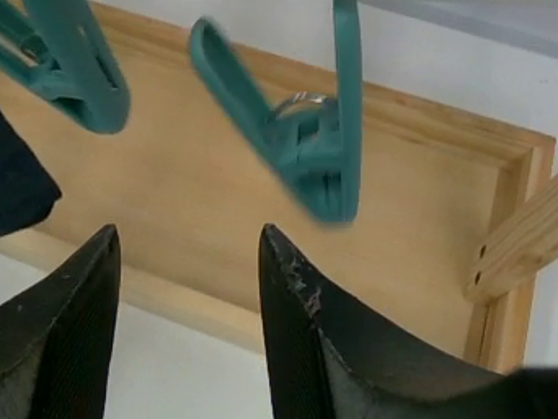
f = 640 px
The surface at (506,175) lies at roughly 0.57 m from the camera.
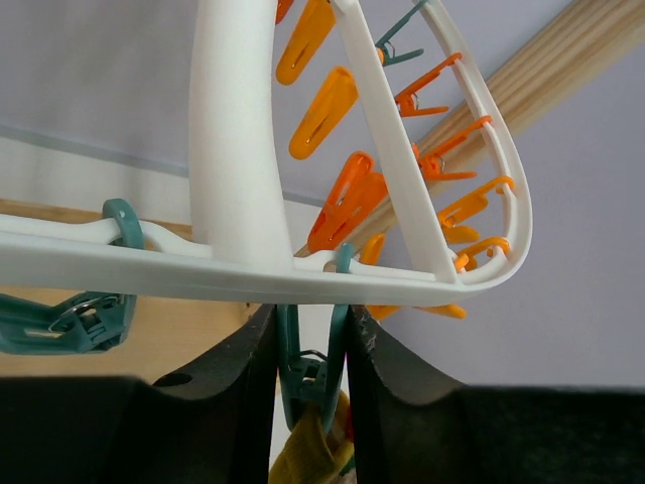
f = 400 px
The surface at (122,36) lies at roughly 0.47 m from the camera.
